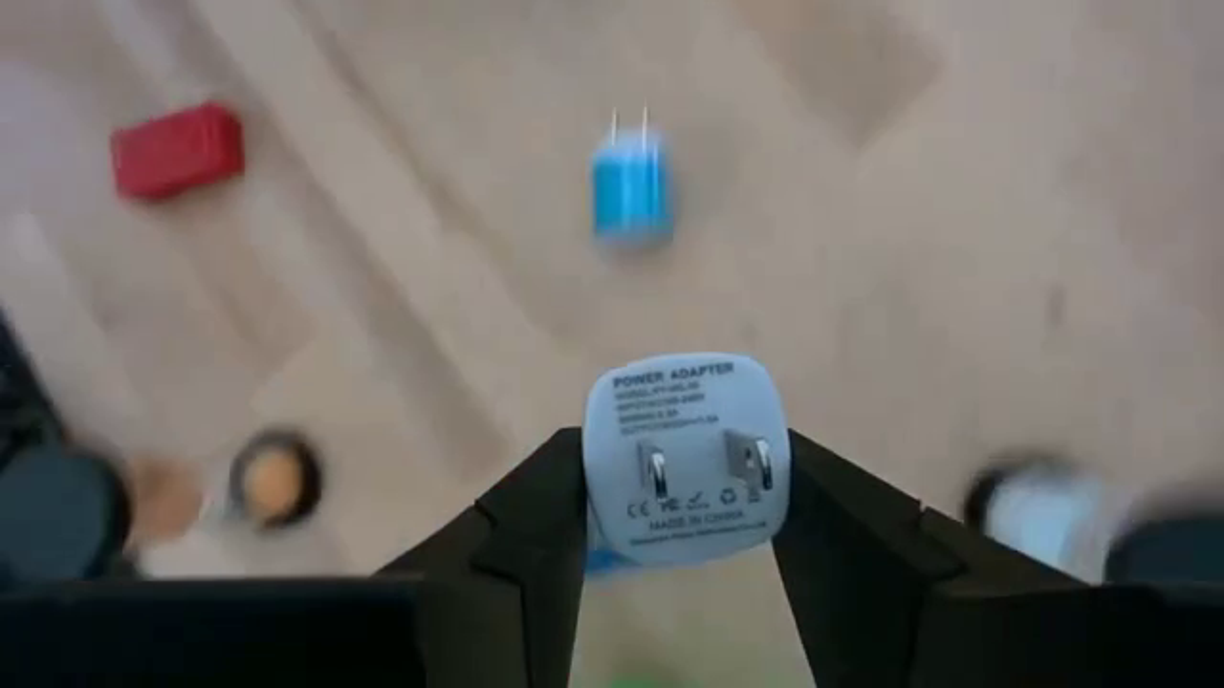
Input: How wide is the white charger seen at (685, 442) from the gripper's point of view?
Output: 30 millimetres.
